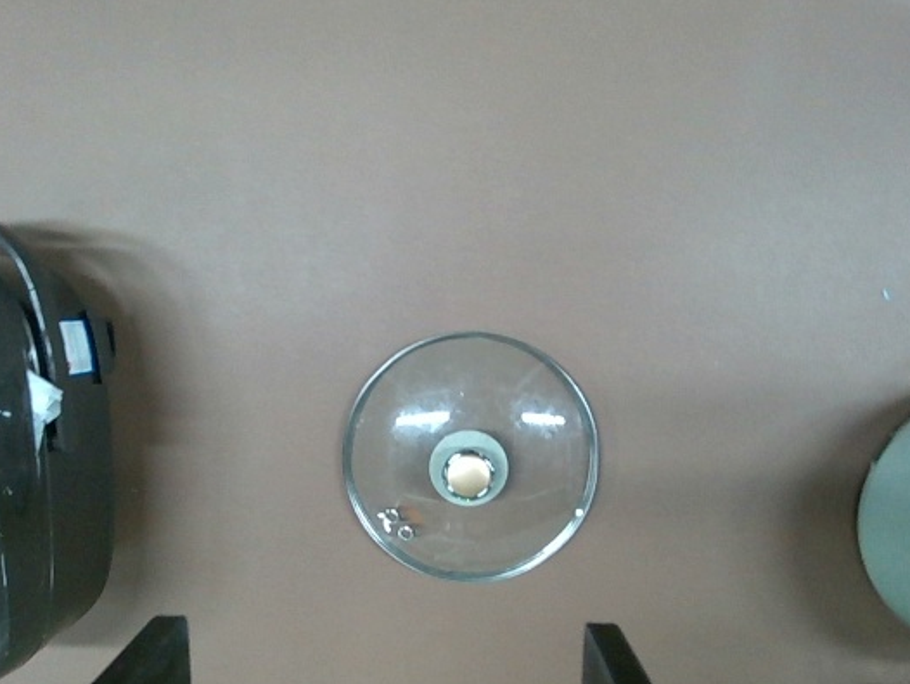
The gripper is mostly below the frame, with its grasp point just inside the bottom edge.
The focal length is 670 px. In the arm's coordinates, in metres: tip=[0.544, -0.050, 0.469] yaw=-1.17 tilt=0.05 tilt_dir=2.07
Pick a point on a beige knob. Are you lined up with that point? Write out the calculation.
Beige knob: pixel (467, 471)
Spot straight below the gripper: (446, 424)
Offset right in the picture ≈ 0.019 m
Offset up in the picture ≈ -0.034 m
Picture right, in the arm's axes = (cos(yaw), sin(yaw)) = (cos(-1.17), sin(-1.17)) = (0.390, -0.921)
Picture up, in the arm's axes = (-sin(yaw), cos(yaw)) = (0.921, 0.390)
Move = offset right × picture right + offset up × picture up = 0.019 × (0.390, -0.921) + (-0.034) × (0.921, 0.390) = (-0.024, -0.031) m
New position = tip + move = (0.544, -0.050) + (-0.024, -0.031) = (0.520, -0.081) m
Length of the move = √((-0.024)² + (-0.031)²) = 0.039 m
Lined up (within 0.02 m)? 0.039 ≥ 0.02, so no
